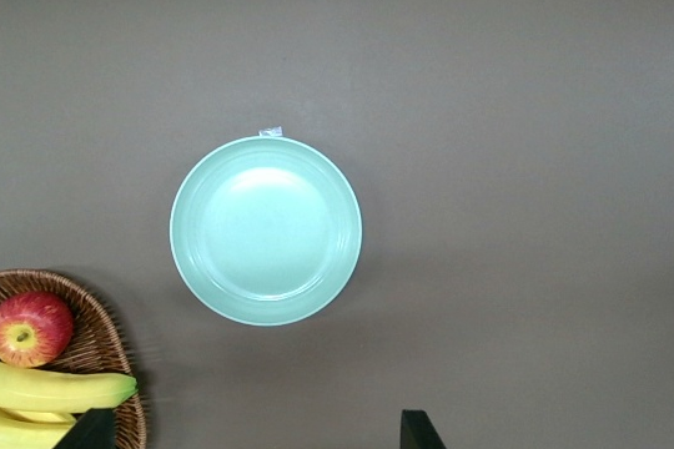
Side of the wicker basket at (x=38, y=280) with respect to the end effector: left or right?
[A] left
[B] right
[A]
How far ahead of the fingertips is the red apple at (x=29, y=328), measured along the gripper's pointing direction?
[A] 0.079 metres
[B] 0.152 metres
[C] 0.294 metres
[C]
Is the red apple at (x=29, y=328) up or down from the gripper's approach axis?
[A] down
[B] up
[A]
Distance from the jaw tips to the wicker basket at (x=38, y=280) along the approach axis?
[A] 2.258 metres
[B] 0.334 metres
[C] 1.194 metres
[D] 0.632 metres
[B]
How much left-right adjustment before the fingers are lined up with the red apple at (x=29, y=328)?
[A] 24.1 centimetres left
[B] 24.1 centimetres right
[A]
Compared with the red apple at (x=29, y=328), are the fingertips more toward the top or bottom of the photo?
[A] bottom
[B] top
[A]
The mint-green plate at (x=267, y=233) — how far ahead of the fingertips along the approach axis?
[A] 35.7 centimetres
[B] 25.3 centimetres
[A]
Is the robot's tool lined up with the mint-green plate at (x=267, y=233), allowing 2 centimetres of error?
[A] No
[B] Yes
[A]
